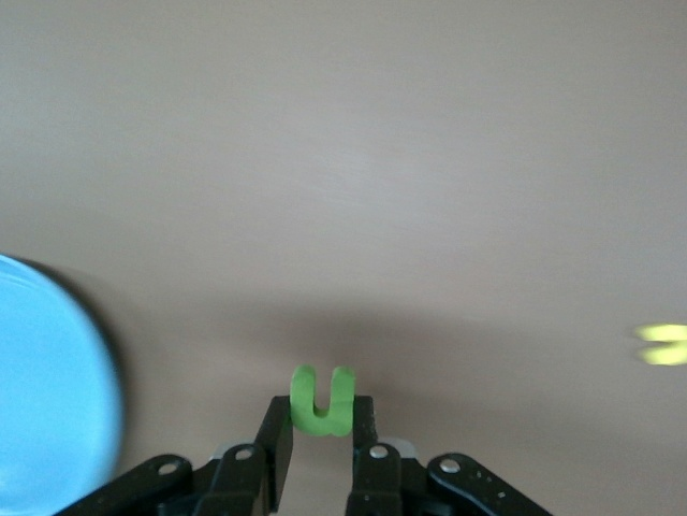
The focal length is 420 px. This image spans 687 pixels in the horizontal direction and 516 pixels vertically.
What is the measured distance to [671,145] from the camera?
0.249m

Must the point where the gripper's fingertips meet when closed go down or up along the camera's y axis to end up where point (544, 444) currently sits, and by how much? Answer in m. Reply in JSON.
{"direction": "down", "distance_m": 0.053}

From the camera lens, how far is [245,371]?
0.269 meters

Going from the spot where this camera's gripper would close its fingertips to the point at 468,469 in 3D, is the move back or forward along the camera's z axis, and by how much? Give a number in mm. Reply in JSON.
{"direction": "back", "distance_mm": 57}

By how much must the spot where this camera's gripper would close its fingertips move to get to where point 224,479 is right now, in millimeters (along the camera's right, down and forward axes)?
(-20, -8, -61)

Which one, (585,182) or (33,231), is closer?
(585,182)

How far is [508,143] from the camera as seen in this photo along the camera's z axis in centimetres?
25.4

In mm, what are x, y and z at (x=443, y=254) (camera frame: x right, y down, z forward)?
(60, -5, 259)

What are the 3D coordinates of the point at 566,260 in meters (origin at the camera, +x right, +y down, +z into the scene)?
(0.135, -0.001, 0.255)

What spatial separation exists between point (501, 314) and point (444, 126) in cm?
12.2

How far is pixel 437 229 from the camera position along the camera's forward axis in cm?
25.8

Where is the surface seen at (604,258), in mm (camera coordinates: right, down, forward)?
(159, -3, 254)

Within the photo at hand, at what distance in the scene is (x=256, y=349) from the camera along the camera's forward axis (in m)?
0.268

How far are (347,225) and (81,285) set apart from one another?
18.0 cm

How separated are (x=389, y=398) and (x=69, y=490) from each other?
0.214 meters

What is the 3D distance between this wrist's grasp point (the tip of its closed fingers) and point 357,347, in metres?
0.102

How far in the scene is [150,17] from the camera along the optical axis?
0.262m

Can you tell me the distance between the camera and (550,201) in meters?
0.254

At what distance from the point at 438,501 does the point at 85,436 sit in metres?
0.258

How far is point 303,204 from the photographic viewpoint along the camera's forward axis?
10.33 inches

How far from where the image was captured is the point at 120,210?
269 millimetres

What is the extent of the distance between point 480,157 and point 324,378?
17.0 cm

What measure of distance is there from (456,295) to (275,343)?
0.119 metres
